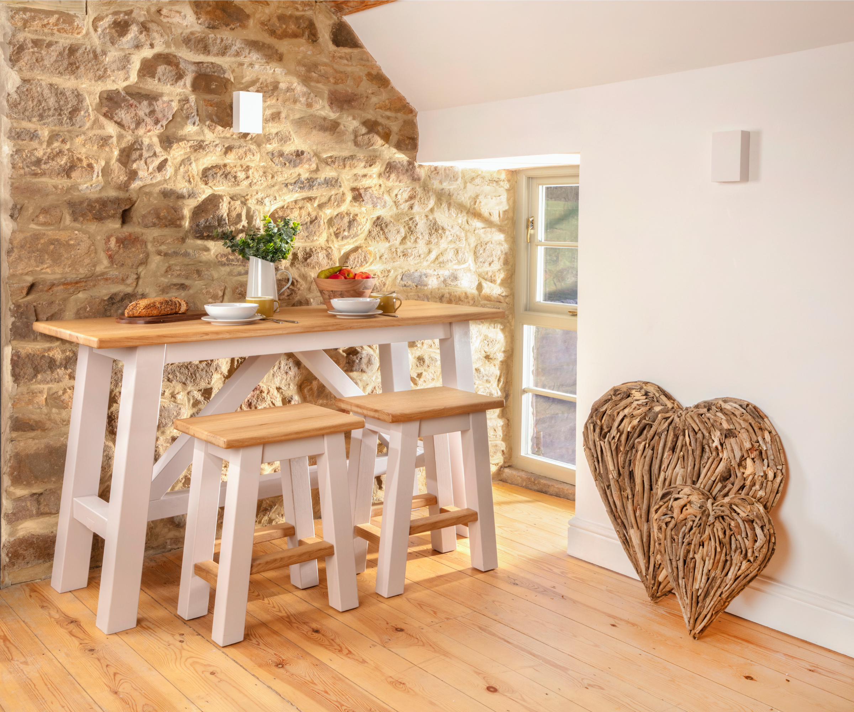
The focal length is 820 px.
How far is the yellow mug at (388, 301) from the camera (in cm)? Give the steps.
Opposite edges: (371, 297), (398, 297)
Real span ≈ 10.0 cm
Apparent span = 398 − 371 = 27 px
Distance = focal length × real span ÷ apparent span = 820 × 10.0 ÷ 27 = 303.7 cm
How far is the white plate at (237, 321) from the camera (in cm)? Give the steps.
Opposite edges: (203, 320), (265, 318)
Real span ≈ 19.9 cm
Apparent span = √((265 − 203)² + (320 − 318)²) = 62 px
Distance = focal length × real span ÷ apparent span = 820 × 19.9 ÷ 62 = 263.2 cm
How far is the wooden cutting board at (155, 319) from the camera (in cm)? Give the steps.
Opposite edges: (115, 321), (206, 313)
Real span ≈ 28.5 cm
Apparent span = √((206 − 115)² + (321 − 313)²) = 91 px
Distance = focal length × real span ÷ apparent span = 820 × 28.5 ÷ 91 = 256.8 cm
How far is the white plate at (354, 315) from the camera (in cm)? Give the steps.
Opposite edges: (327, 313), (382, 313)
Real span ≈ 19.3 cm
Apparent span = 382 − 327 = 55 px
Distance = focal length × real span ÷ apparent span = 820 × 19.3 ÷ 55 = 287.7 cm
